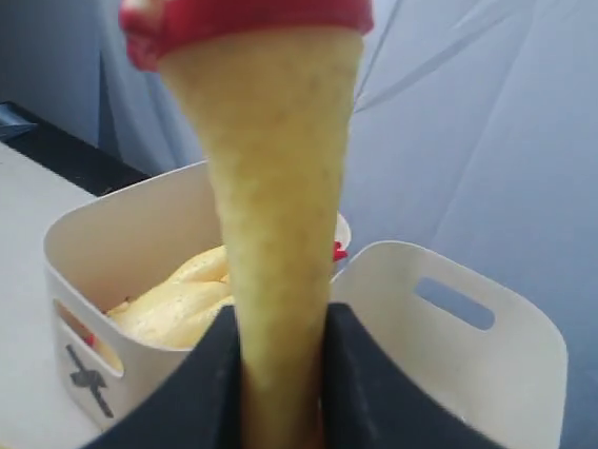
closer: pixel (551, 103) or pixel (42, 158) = pixel (551, 103)
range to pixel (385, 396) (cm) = 8
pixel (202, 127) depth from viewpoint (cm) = 9
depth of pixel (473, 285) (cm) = 48
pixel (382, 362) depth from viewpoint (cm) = 9
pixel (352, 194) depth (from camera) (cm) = 66
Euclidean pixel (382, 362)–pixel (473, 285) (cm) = 42
